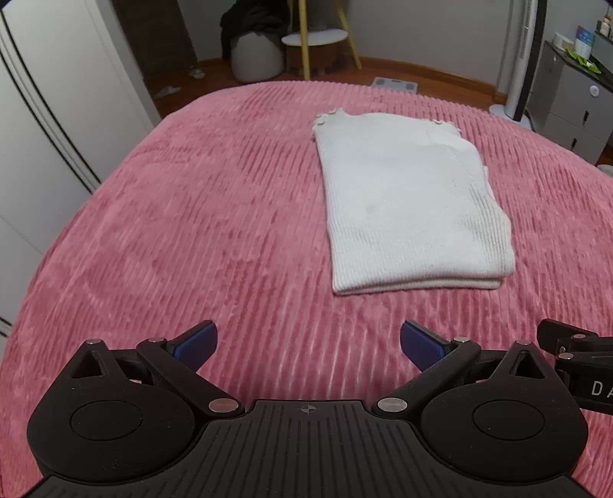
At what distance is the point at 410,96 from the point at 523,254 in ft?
1.192

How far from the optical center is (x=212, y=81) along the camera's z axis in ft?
5.866

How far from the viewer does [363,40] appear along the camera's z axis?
1.403 m

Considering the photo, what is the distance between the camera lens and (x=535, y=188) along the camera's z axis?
31.8 centimetres

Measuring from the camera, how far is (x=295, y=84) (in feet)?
1.728

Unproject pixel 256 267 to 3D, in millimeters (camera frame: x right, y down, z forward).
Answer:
(-58, 15, 327)

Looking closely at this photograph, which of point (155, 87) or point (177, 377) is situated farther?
point (155, 87)

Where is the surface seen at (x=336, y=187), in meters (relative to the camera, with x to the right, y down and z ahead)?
(0.033, -0.077, 0.321)

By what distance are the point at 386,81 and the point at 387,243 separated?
1.564m

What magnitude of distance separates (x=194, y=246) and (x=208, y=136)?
0.769ft

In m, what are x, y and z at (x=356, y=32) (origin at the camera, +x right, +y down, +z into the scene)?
(0.310, -1.380, 1.370)

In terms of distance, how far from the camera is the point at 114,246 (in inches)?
14.64

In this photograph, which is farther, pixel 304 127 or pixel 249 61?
pixel 249 61

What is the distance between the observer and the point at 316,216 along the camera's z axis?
1.149 feet

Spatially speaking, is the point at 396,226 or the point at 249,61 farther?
the point at 249,61

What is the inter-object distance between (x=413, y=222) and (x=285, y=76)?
5.709ft

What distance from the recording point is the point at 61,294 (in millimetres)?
346

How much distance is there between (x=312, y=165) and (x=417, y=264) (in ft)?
0.704

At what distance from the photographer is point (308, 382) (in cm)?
25.1

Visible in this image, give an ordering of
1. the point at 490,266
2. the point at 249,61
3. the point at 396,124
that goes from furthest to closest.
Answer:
the point at 249,61 → the point at 396,124 → the point at 490,266

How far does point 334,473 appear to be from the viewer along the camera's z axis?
1.64 inches

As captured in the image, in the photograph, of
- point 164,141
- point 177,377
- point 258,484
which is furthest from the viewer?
point 164,141

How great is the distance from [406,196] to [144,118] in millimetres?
1386
